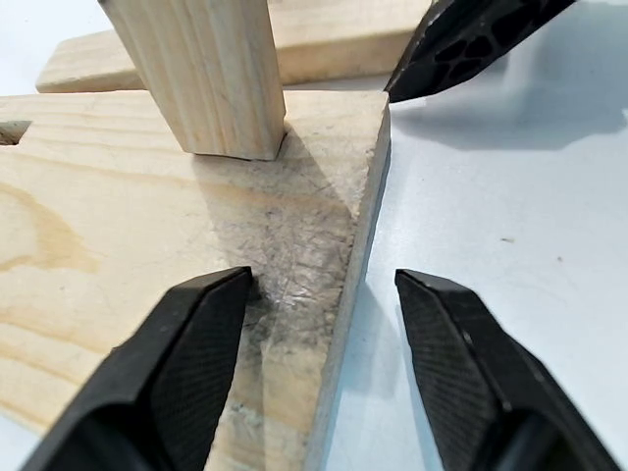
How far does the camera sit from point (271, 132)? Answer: 10.9 centimeters or so.
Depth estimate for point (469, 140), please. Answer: Approximately 13.7 centimeters.
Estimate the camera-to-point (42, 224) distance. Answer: Point (42, 224) sits about 12.8 centimeters away.
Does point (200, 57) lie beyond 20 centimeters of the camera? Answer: No.
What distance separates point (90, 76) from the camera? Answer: It's roughly 18.6 centimeters from the lens.
